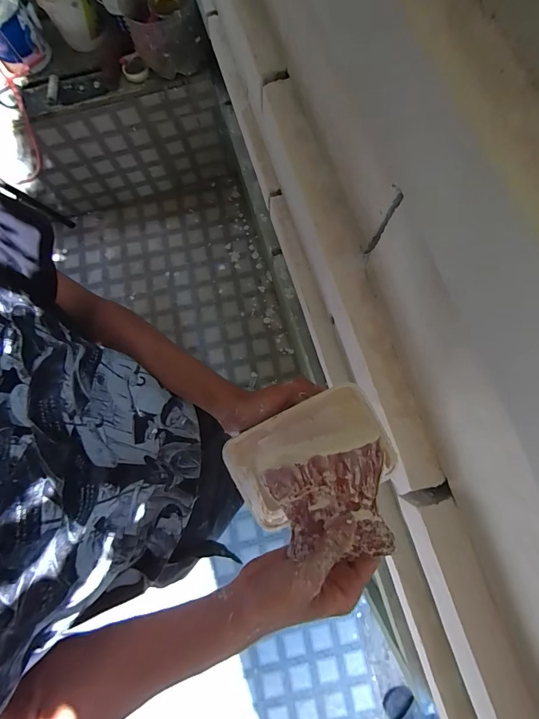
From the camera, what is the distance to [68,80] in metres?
1.10

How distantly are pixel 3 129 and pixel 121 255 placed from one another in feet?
2.00

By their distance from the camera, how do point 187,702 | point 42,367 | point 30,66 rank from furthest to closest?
1. point 187,702
2. point 30,66
3. point 42,367

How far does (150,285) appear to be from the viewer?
63.18 inches

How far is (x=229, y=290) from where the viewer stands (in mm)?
1610

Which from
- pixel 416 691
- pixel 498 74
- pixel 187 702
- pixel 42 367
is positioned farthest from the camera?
pixel 187 702

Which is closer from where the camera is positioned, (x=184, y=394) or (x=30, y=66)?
(x=184, y=394)

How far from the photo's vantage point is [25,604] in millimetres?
244

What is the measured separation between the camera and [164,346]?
1.470ft

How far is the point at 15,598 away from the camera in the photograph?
0.24 m

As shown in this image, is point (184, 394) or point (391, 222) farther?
point (184, 394)

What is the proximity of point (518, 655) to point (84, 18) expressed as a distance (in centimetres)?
171.7

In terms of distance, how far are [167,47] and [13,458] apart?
1328 millimetres

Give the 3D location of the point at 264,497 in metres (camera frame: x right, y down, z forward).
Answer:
(-0.005, 0.157, 0.425)

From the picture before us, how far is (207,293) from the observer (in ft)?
5.24

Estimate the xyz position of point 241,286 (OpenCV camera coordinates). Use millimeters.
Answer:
(-130, -360, 1604)

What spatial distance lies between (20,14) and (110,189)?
24.33 inches

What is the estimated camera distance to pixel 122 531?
36.1cm

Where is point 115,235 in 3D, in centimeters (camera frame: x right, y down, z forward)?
(-73.7, -61.0, 161.8)

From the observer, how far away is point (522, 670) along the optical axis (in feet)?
1.14

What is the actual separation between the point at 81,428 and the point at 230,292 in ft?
4.42

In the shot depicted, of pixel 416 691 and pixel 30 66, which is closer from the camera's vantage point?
pixel 416 691

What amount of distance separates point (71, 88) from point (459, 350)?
1.49 meters
